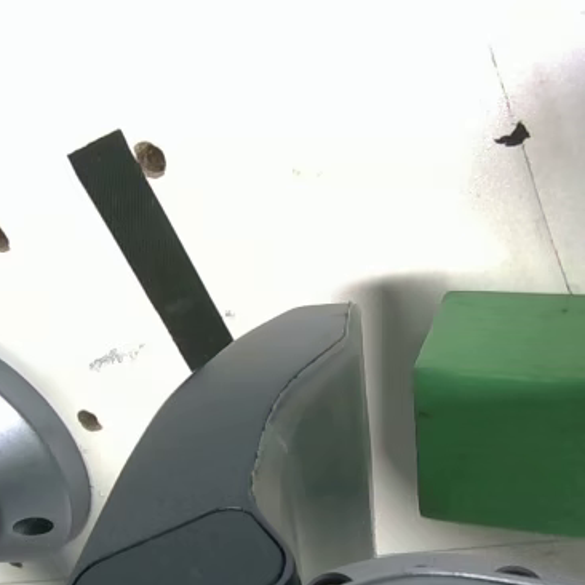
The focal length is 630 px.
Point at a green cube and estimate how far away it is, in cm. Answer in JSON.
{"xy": [521, 374], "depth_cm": 11.8}
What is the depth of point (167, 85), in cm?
14.9
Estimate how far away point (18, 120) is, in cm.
16.5
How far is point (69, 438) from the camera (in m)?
0.22
